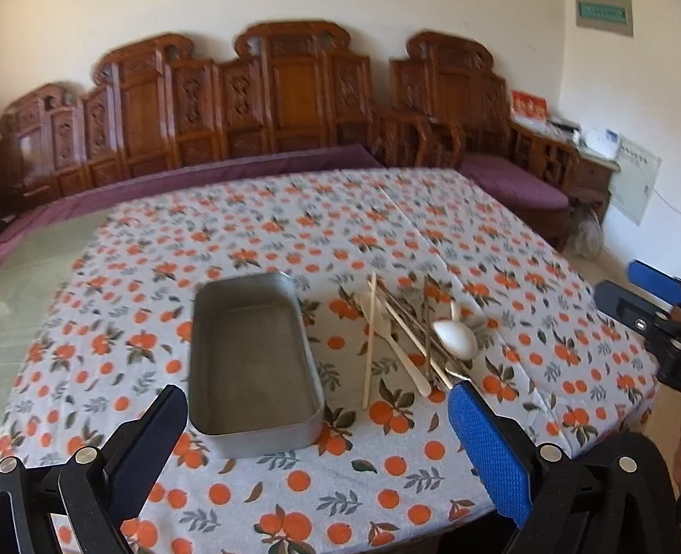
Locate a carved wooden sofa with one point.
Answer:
(293, 94)

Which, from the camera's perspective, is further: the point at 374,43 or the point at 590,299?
the point at 374,43

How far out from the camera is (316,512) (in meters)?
0.22

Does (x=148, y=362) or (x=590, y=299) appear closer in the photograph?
(x=148, y=362)

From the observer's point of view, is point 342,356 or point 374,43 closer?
point 342,356

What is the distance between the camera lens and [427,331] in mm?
383

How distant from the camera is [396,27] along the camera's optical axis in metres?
1.23

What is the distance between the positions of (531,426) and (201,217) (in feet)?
2.24

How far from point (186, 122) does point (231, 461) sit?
1.41 metres

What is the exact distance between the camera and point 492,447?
0.08 metres

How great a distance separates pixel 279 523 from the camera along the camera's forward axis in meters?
0.21

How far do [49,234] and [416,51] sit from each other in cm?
168.4

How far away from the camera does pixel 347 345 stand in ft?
1.24

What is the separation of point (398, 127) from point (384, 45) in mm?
605

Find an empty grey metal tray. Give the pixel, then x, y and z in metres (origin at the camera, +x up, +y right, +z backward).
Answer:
[207, 358], at (-0.095, -0.156, -0.349)

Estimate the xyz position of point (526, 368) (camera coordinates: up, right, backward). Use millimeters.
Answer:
(-111, 238, -349)

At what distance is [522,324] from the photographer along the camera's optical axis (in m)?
0.41

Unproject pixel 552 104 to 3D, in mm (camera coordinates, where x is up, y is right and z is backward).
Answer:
(1124, 1379, -1532)

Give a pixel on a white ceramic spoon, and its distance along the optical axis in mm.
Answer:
[455,338], 365 mm

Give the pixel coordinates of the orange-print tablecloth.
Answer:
(370, 489)

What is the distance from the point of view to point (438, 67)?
1326 mm
